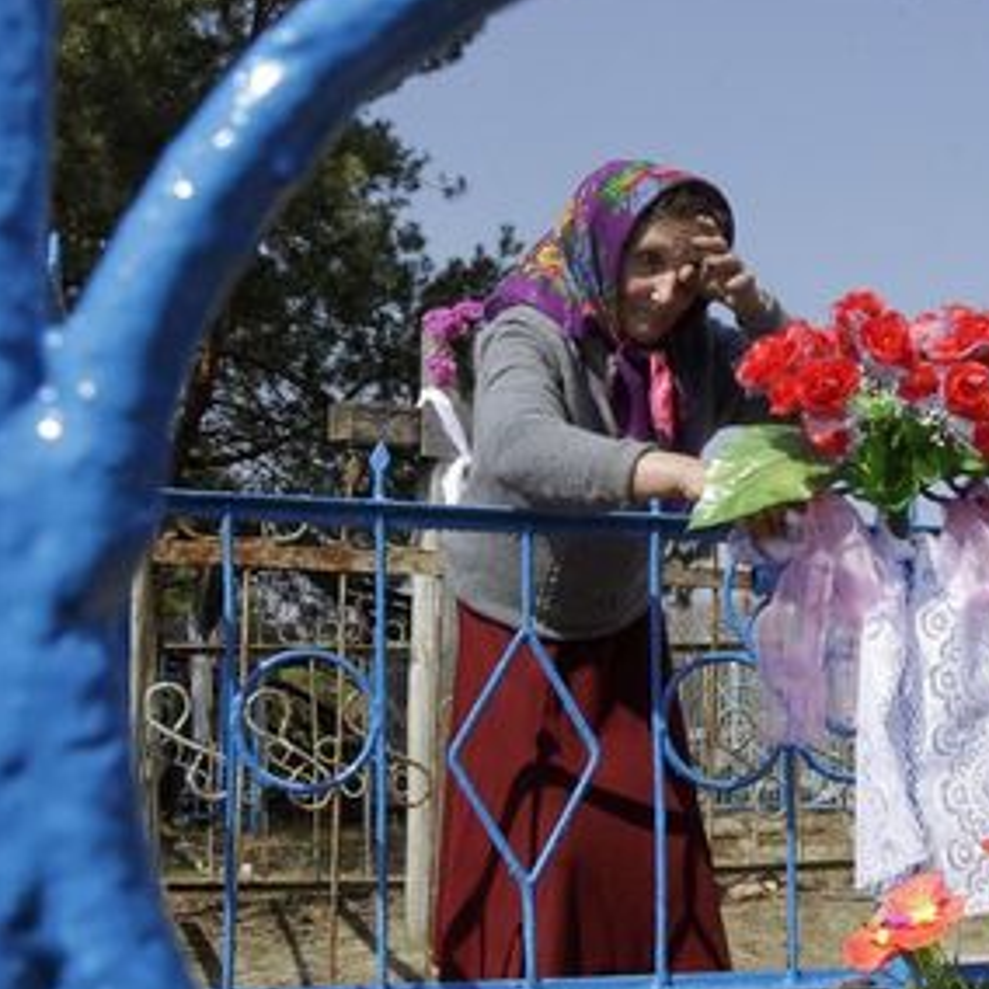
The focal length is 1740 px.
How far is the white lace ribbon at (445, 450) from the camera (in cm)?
507.4
